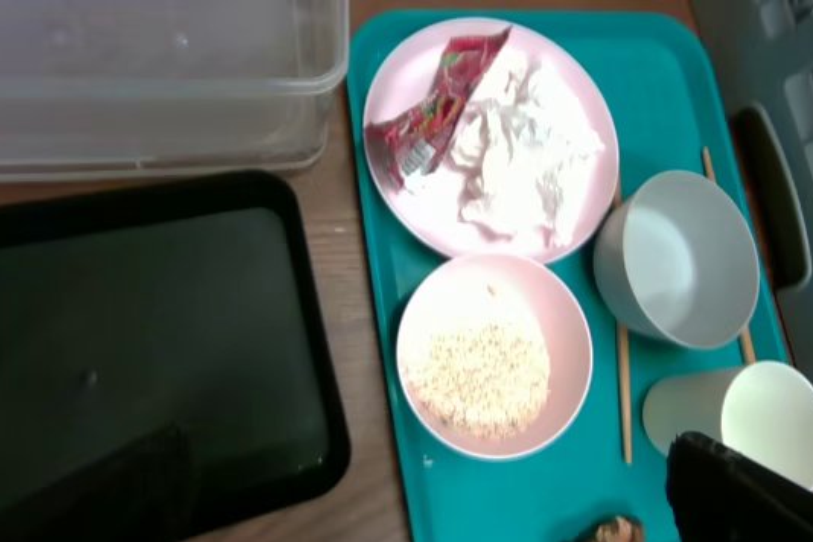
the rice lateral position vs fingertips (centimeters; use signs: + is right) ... 2.9
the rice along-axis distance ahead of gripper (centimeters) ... 18.7
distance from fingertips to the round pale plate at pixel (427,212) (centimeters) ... 25.2
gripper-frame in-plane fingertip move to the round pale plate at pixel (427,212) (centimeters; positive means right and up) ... (-0.5, -3.7)
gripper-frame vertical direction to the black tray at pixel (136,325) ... down
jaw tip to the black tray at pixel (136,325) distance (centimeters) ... 26.1
